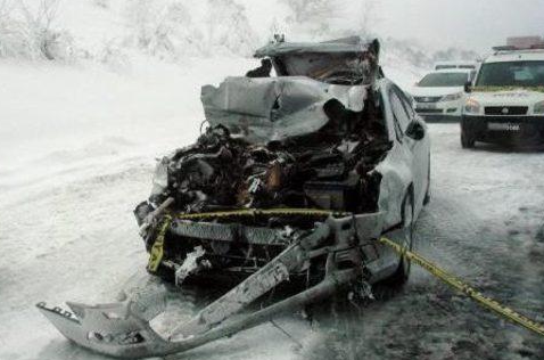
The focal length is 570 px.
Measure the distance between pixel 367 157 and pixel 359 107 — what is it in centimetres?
70

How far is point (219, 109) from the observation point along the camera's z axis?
5.85 meters

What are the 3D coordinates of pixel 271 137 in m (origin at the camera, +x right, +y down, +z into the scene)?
(-0.01, -0.41, 5.42)

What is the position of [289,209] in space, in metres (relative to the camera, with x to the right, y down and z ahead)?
(0.13, 0.21, 4.16)

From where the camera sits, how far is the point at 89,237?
6.03 m

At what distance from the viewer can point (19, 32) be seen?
1455cm

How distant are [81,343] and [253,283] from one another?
1194mm

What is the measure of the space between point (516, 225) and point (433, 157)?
439 centimetres

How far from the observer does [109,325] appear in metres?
3.60

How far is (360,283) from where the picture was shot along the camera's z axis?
13.3ft

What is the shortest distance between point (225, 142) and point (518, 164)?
655 cm

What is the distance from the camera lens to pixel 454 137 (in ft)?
43.3

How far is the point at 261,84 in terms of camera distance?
5803 mm

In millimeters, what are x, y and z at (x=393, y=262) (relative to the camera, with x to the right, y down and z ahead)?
(922, 627, 4428)

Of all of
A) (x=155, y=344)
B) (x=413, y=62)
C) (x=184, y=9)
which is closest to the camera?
(x=155, y=344)

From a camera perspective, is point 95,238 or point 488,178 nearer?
point 95,238

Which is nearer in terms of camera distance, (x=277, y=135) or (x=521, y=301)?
(x=521, y=301)

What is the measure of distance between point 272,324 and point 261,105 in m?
2.33

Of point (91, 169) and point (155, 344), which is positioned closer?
point (155, 344)

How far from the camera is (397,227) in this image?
15.1ft

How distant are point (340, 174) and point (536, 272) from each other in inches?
82.2

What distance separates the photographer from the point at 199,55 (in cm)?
2232

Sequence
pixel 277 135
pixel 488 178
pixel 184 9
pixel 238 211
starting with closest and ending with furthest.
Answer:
pixel 238 211, pixel 277 135, pixel 488 178, pixel 184 9
